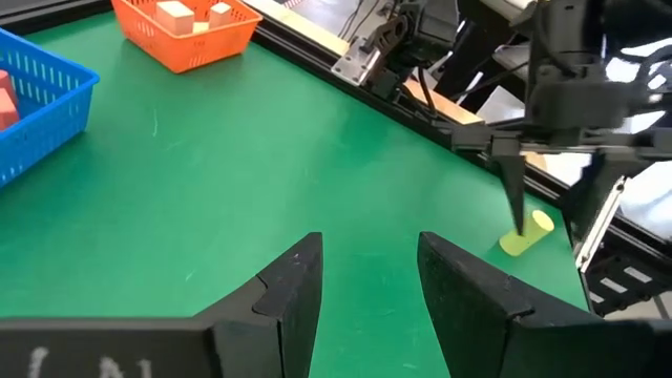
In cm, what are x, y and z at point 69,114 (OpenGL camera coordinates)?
(-22.0, 6.3, -27.5)

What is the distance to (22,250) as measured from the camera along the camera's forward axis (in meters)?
0.232

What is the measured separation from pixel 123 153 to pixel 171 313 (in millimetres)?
161

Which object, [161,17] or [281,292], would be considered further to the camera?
[161,17]

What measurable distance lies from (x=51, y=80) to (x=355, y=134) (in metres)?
0.325

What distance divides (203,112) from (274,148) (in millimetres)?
90

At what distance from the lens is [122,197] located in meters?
0.284

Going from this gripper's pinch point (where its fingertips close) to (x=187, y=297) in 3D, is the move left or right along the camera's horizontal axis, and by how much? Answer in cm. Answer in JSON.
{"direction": "left", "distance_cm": 12.4}

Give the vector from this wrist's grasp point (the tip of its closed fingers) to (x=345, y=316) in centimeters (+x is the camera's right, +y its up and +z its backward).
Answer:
(-0.4, -8.8, -18.4)

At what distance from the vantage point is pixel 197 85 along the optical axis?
16.17 inches

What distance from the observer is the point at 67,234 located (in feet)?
0.819

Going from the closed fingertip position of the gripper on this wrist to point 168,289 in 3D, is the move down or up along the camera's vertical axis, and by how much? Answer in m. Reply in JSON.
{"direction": "down", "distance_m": 0.053}

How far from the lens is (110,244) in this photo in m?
0.257

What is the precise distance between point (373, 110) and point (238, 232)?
1.022ft

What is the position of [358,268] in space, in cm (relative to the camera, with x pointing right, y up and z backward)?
(1.9, -7.4, -33.1)

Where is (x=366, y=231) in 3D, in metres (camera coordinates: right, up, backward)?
(0.030, -0.042, -0.366)

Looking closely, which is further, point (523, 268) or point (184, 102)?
point (523, 268)

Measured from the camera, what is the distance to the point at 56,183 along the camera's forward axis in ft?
0.887

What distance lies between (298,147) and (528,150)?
0.797ft

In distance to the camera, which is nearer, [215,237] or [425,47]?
[215,237]

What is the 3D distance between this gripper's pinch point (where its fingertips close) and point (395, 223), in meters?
0.285

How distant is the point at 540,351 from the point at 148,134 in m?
0.369

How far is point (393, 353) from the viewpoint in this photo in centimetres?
28.8

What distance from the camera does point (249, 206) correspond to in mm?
328

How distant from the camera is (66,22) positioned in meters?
0.392

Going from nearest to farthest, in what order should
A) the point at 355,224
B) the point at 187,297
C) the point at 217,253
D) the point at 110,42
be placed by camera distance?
the point at 187,297, the point at 217,253, the point at 355,224, the point at 110,42

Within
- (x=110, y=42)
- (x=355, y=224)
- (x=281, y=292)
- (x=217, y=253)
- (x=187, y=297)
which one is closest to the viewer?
(x=281, y=292)
